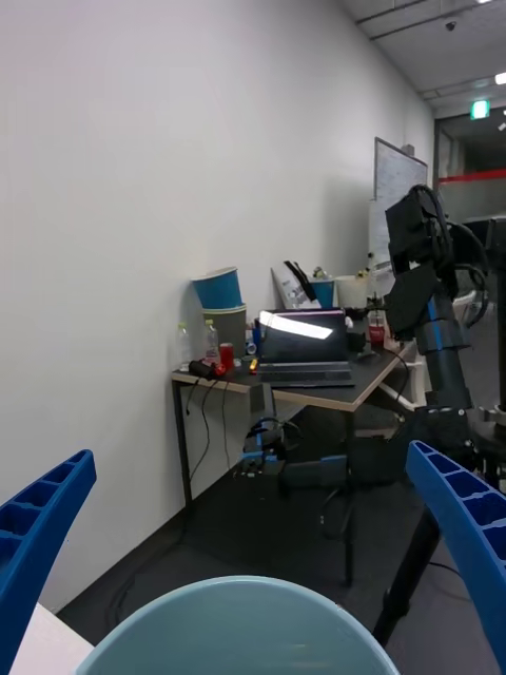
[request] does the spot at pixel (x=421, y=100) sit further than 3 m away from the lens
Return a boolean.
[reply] true
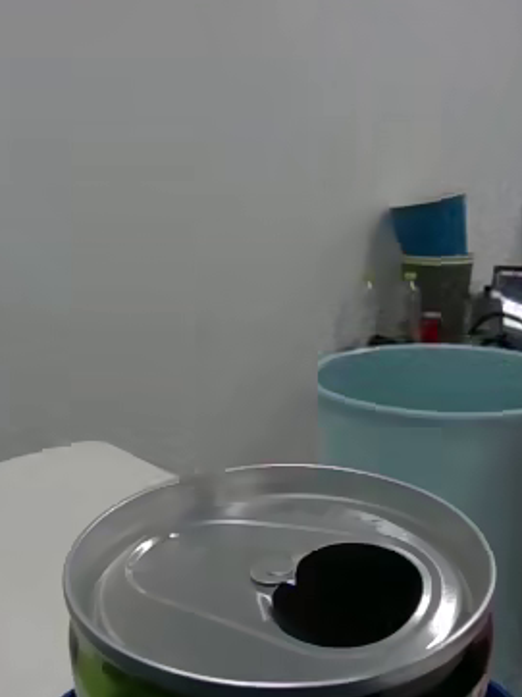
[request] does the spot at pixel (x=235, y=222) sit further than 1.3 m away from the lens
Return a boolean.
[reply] true
